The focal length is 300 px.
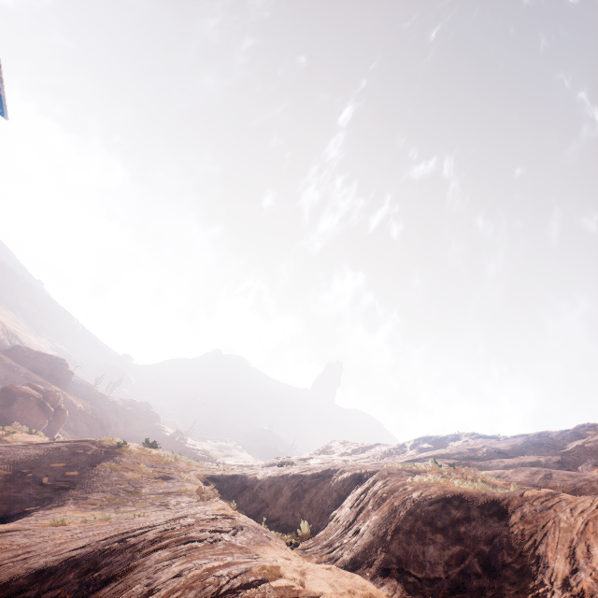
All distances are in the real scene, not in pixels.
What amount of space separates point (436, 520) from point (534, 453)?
2167cm

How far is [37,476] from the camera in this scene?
41.0 ft

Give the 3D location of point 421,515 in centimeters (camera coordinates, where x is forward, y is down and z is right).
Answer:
(699, 506, 287)

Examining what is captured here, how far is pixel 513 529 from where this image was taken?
593 centimetres

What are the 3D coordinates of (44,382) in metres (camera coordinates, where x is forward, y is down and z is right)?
(56.66, 15.85, -48.25)

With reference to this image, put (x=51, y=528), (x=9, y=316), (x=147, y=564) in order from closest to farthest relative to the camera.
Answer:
(x=147, y=564), (x=51, y=528), (x=9, y=316)

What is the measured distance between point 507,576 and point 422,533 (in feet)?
5.53

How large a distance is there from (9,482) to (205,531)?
12778 mm

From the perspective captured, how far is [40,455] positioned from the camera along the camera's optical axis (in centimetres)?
1407

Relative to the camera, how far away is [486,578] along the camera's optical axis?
17.4 ft

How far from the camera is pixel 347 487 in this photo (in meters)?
12.1

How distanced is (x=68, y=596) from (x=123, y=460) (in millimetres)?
13890

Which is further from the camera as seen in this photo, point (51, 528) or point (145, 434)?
point (145, 434)

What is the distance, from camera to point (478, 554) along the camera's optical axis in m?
5.80

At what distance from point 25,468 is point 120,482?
12.8 feet

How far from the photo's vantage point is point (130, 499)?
12125 mm

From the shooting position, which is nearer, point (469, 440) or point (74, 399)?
point (469, 440)

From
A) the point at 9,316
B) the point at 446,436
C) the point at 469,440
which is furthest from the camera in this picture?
the point at 9,316

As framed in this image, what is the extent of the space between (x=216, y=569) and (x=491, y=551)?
5.62 m

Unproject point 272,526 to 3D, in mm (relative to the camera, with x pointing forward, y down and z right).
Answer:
(12219, 9298, -1088)

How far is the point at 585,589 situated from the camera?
420 centimetres

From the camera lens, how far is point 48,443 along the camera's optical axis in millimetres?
15883

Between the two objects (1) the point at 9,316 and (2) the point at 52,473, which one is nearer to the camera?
(2) the point at 52,473
